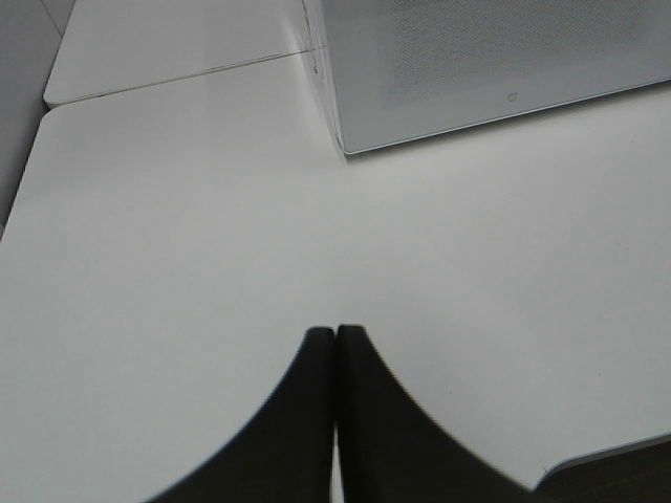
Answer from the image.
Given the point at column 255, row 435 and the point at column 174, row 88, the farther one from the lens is the point at column 174, row 88.
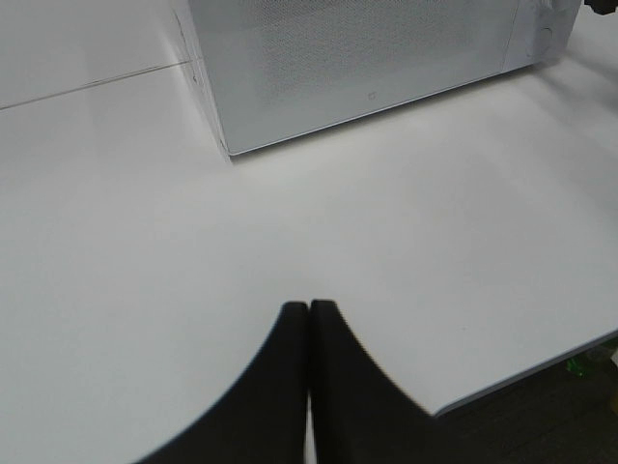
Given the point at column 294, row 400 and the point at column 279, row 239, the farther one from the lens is the point at column 279, row 239.
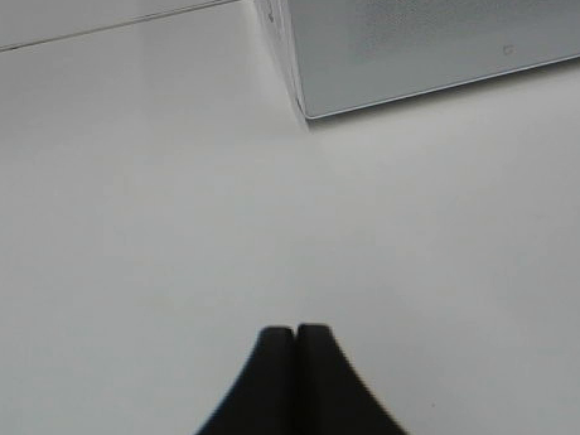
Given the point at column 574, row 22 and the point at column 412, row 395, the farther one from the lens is the point at column 574, row 22.
